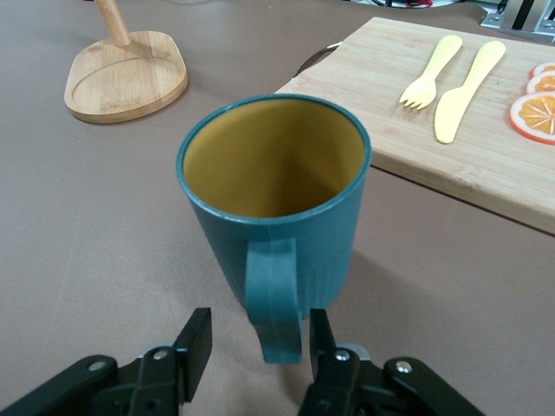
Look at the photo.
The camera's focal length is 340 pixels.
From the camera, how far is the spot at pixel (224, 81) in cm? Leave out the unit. 38.1
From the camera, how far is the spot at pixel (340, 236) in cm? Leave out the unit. 14.5
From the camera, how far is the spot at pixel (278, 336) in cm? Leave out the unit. 13.2
